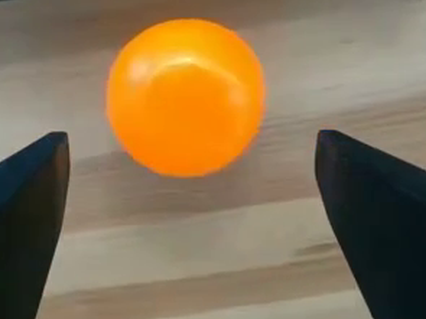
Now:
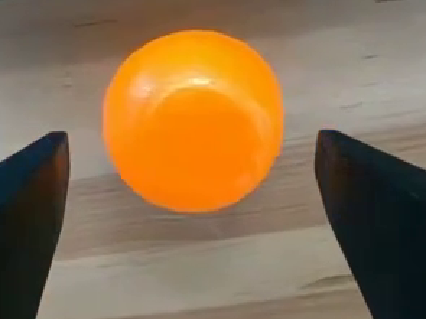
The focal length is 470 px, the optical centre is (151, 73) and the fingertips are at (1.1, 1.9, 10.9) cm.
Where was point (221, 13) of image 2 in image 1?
[210, 7]
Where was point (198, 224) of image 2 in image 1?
[195, 198]
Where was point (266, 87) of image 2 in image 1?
[248, 66]
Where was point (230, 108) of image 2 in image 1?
[215, 84]
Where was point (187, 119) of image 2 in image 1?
[178, 95]
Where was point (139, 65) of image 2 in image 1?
[136, 51]
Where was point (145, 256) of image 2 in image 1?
[147, 227]
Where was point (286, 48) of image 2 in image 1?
[270, 36]
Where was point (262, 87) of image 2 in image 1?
[244, 66]
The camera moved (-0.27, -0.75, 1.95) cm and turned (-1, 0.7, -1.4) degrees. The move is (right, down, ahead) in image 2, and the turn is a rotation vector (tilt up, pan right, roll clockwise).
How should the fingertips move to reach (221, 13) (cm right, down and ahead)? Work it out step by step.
Same point in image 1: (210, 7)
Lens distortion: small
With the camera's turn undone = (210, 7) rotated by (1, -0.7, 1.4) degrees = (206, 0)
Shift in x = 206 - 221 = -15 px
Pixels from centre = 206 - 151 = 55 px
Depth = (focal length * move right - pixels from centre * move ahead) / shift = (470 * (-0.27) - 55 * 1.95) / (-15) = (-126.9 - 107.25) / (-15) = -234.15 / (-15) = 15.6 cm
Right of the camera = (x - centre x) * depth / focal length = (221 - 151) * 15.6 / 470 = 2.3 cm
Down from the camera = (y - centre y) * depth / focal length = (13 - 73) * 15.6 / 470 = -2.0 cm
From the fingertips = (right, down, depth) - fingertips = (2.3, -2.0, 15.6) - (1.1, 1.9, 10.9) = (1.2, -3.9, 4.7) cm
Between the fingers? no
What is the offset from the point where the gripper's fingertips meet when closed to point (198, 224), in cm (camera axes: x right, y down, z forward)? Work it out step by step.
Same point in image 1: (195, 198)
Lens distortion: small
With the camera's turn undone = (195, 198) rotated by (1, -0.7, 1.4) degrees = (186, 190)
Shift in y = 190 - 224 = -34 px
Pixels from centre = 190 - 73 = 117 px
Depth = (focal length * move down - pixels from centre * move ahead) / shift = (470 * (-0.75) - 117 * 1.95) / (-34) = (-352.5 - 228.15) / (-34) = -580.65 / (-34) = 17.1 cm
Right of the camera = (x - centre x) * depth / focal length = (198 - 151) * 17.1 / 470 = 1.7 cm
Down from the camera = (y - centre y) * depth / focal length = (224 - 73) * 17.1 / 470 = 5.5 cm
From the fingertips = (right, down, depth) - fingertips = (1.7, 5.5, 17.1) - (1.1, 1.9, 10.9) = (0.6, 3.6, 6.2) cm
Between the fingers? no
